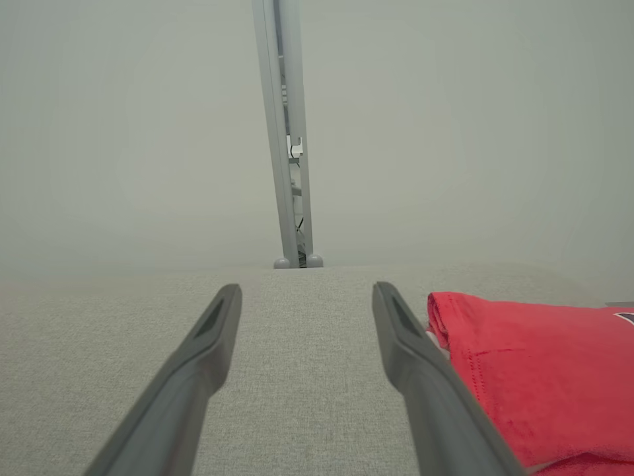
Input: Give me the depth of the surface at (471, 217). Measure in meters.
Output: 0.732 m
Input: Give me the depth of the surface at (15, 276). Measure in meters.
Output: 0.752 m
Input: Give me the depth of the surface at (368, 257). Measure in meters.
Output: 0.774 m
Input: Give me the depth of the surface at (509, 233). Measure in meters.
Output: 0.745 m
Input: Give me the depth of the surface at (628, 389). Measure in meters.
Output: 0.192 m
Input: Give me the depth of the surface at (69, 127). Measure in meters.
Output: 0.640 m
